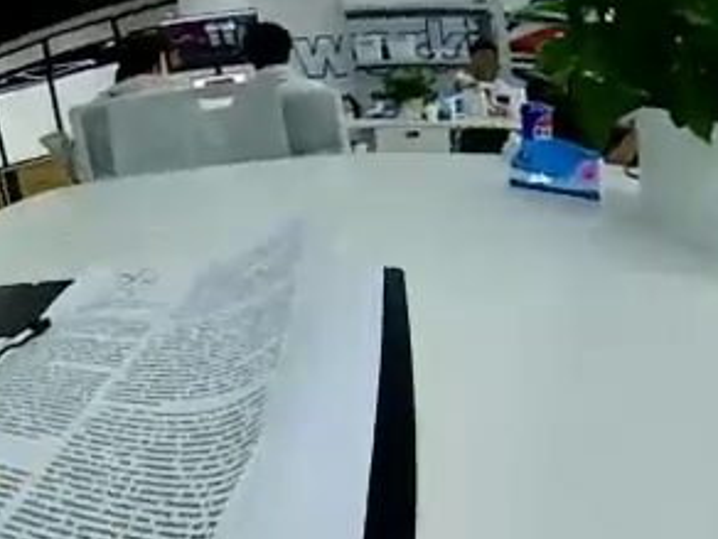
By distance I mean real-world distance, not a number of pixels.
The point at 124,13 and the point at 502,57: distance? Round it. Spell it out.
Answer:
three hundred ninety-two centimetres
Work out which of the point at 124,13 and the point at 424,124 is closer to the camera.
Answer:
the point at 424,124
What's the length of the vector from the point at 402,136 to the point at 352,207? Round it. Spell it out.
Answer:
two hundred thirty centimetres
how far away is the point at 352,207 from the camera in this shot
Round it. Spell it out.
Answer:
fifty-eight centimetres
When you look at this photo, can you tell me which of the two, the point at 402,136 or the point at 502,57, is positioned farther away from the camera that took it?
Answer:
the point at 502,57
What's the distance from my viewpoint to the point at 55,345? Round it. Spell it out.
Answer:
twenty-four centimetres
I need to know if the point at 524,446 is closer than 30 centimetres to the camera. Yes or no?
Answer:
yes
